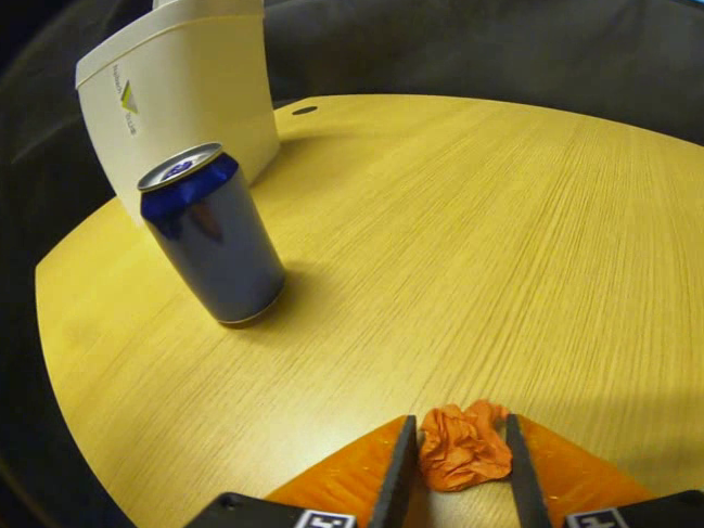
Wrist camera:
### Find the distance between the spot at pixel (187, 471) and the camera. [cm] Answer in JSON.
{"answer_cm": 14.7}

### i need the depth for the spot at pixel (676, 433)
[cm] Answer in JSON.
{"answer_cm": 9.4}

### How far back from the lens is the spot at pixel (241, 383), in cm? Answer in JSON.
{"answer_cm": 18.6}

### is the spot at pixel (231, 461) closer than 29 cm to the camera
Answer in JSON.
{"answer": true}

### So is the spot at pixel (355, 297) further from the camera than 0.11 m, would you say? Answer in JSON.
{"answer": true}

